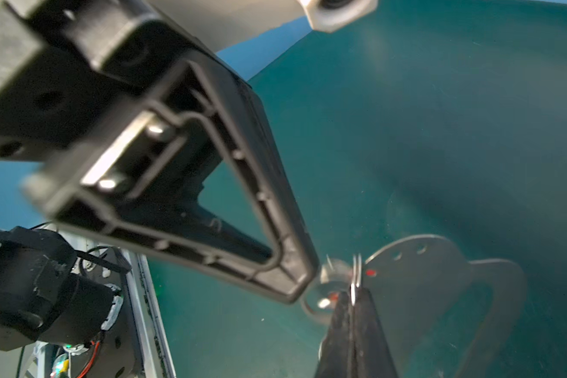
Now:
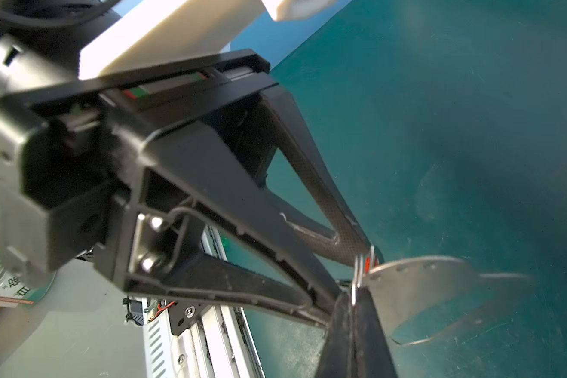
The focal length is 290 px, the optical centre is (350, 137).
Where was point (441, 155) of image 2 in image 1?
[410, 169]
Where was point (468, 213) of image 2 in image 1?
[443, 226]
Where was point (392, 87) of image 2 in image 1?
[356, 106]
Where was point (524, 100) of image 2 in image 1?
[488, 110]
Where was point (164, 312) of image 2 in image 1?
out of view
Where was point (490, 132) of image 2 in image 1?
[458, 143]
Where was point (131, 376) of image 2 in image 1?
out of view
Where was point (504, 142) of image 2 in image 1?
[473, 151]
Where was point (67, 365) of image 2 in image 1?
out of view
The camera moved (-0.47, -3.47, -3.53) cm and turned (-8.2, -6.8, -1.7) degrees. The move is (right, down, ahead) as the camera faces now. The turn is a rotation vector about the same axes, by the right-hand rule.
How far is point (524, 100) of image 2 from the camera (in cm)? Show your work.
Match in image 1: (488, 110)
Lens distortion: small
Corrected for the turn = (488, 110) rotated by (8.2, 6.8, 1.7) degrees = (539, 69)
Disparity in y = 69 - 100 = -31 px
Pixels from centre = 69 - 137 = -68 px
Depth = (focal length × move down - pixels from centre × move ahead) / disparity = (290 × (-3.47) - (-68) × (-3.53)) / (-31) = (-1006.3 - 240.04) / (-31) = -1246.34 / (-31) = 40.2 cm
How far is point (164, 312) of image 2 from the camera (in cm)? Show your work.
Match in image 1: out of view, so can't triangulate
Depth by eye ≈ 42.4 cm
